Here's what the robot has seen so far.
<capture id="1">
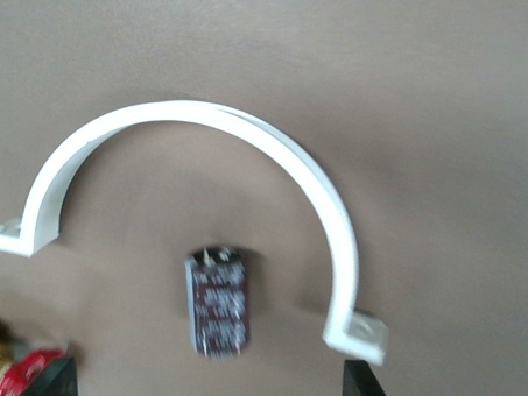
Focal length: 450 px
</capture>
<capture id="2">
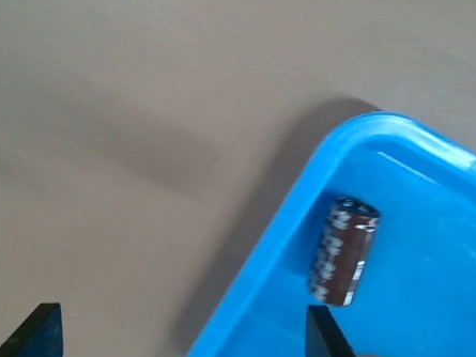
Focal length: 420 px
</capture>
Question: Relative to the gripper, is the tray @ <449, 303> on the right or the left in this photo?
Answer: Right

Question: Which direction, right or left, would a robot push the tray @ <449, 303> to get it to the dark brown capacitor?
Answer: Left

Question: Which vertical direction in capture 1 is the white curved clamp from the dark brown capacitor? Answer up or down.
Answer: Down

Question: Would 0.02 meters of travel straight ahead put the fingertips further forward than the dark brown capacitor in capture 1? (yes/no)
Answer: No

